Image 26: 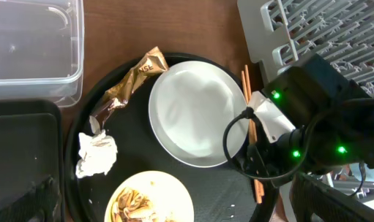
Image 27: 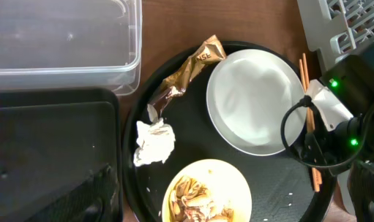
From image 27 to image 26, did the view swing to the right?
Yes.

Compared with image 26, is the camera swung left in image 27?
Yes.

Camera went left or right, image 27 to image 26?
Right.

